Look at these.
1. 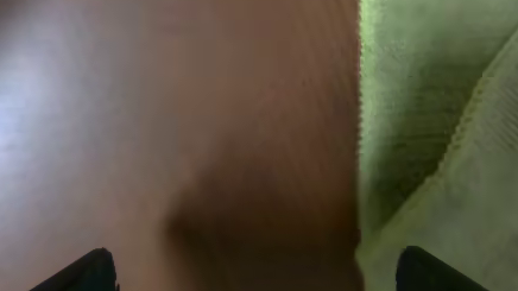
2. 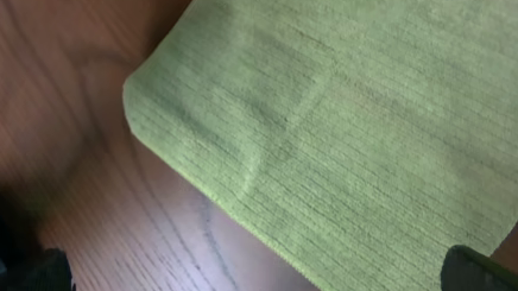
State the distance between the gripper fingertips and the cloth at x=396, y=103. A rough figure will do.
22 cm
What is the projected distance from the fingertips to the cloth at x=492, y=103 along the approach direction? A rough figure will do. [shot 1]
5 cm
